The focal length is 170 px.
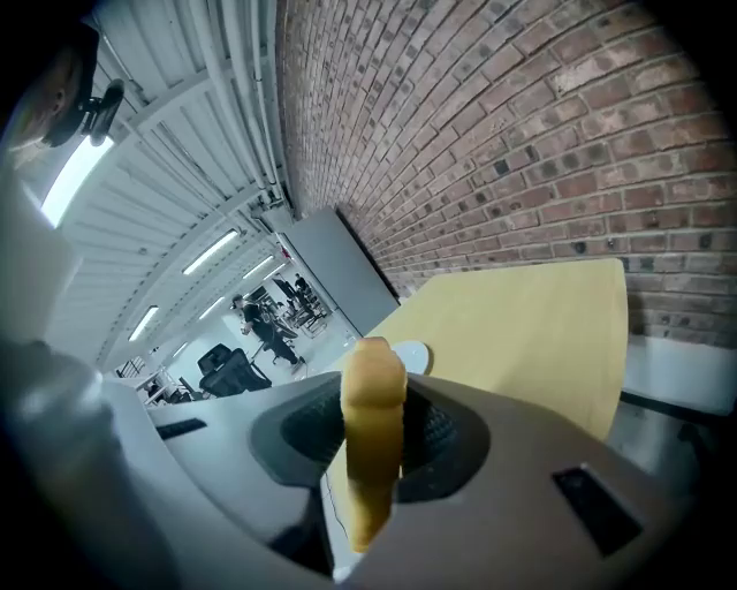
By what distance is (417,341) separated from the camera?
38.6 centimetres

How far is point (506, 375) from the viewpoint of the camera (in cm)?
20.6

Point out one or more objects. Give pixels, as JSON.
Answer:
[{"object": "slice", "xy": [371, 393]}]

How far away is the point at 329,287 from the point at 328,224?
0.595 metres

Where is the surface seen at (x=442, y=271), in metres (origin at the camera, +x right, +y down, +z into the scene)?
(0.437, -0.113, 0.981)

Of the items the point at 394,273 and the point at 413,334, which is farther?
the point at 394,273

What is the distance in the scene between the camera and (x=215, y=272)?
3.642m

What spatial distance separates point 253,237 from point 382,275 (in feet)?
12.939

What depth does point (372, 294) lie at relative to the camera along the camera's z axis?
68.62 inches

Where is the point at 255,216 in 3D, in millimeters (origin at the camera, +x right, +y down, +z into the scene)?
(-2273, -1488, 2967)

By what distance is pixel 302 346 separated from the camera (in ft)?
13.035

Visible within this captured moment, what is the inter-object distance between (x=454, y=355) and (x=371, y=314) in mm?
1454

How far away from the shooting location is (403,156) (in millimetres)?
642

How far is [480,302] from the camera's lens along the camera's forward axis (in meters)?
0.382

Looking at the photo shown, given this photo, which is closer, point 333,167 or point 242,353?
point 333,167

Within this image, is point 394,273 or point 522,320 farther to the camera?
point 394,273

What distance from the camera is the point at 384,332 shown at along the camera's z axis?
0.571 metres

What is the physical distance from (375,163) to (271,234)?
437.8cm
